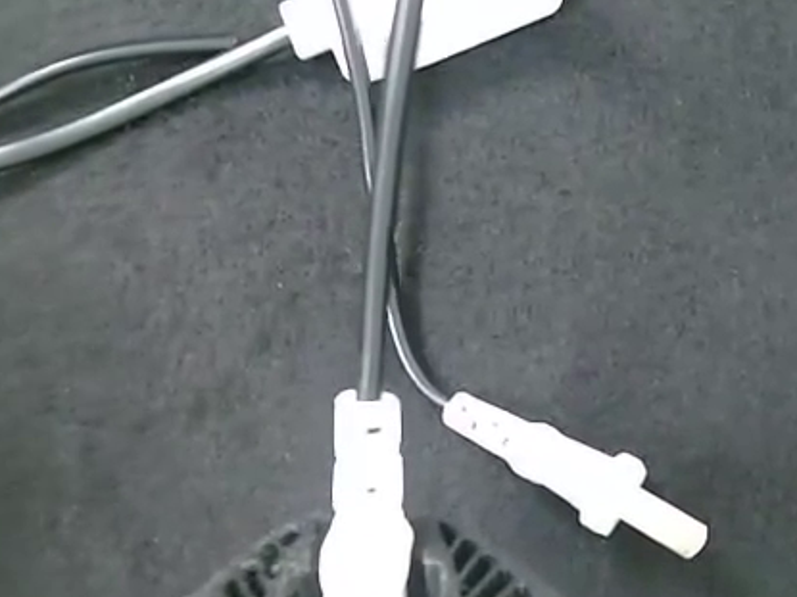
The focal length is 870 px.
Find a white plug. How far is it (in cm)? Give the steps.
Position in the image: (603, 484)
Edges: (471, 441), (705, 528)
Apparent span = √((705 − 471)² + (528 − 441)²) = 250 px
Real span ≈ 4.7 cm
Depth = focal length × real span ÷ apparent span = 870 × 4.7 ÷ 250 = 16.4 cm
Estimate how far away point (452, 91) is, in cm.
18.3
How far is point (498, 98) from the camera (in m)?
0.182
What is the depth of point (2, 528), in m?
0.179
